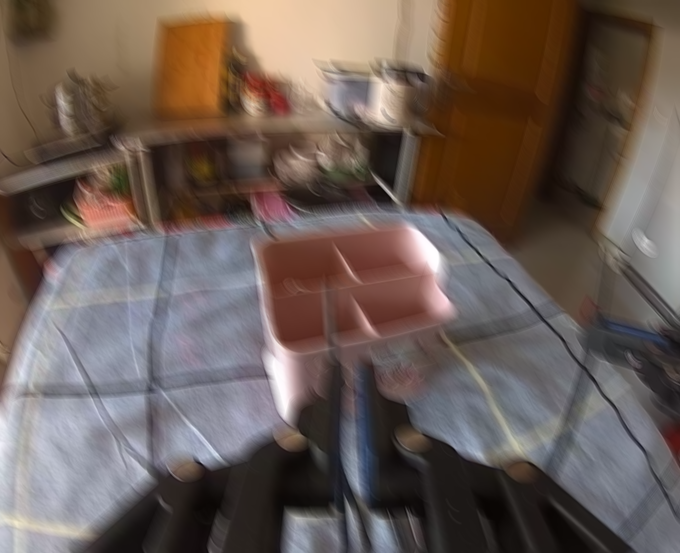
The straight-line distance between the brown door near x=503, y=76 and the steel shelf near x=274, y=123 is 105 cm.
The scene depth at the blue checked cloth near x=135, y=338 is 34 cm.
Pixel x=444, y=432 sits 29 cm from the camera.
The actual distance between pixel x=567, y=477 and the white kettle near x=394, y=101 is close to 124 cm.
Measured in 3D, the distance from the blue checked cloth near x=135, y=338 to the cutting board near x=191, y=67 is 132 cm.
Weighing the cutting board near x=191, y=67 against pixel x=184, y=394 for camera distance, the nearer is pixel x=184, y=394.
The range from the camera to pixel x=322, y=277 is 31 cm.
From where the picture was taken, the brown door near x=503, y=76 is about 125 cm away.
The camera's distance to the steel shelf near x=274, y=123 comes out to 114 cm.
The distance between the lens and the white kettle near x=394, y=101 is 114 cm.
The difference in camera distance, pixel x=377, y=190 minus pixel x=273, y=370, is 130 cm.
